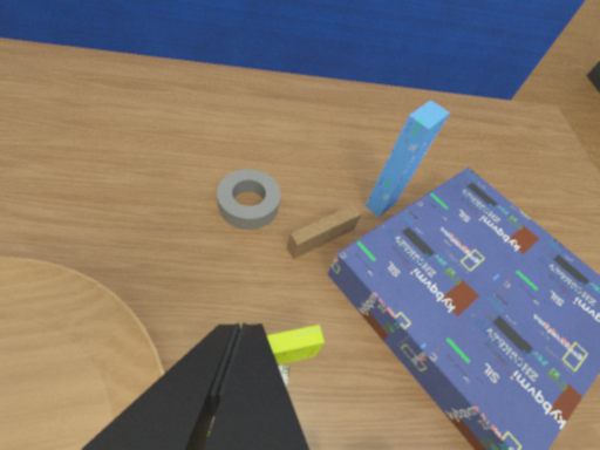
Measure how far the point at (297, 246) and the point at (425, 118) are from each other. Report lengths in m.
0.145
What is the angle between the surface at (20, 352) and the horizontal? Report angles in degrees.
0
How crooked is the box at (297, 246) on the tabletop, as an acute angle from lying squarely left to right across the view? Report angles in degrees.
32
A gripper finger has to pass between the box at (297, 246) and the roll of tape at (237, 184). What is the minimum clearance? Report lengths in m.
0.031
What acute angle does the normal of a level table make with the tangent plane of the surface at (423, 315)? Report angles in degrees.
90
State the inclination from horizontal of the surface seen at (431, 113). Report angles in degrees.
0
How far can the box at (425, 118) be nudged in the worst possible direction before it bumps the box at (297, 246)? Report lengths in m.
0.028
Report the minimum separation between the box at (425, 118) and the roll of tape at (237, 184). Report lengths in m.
0.090
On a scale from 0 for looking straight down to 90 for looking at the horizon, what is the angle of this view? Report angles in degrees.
34
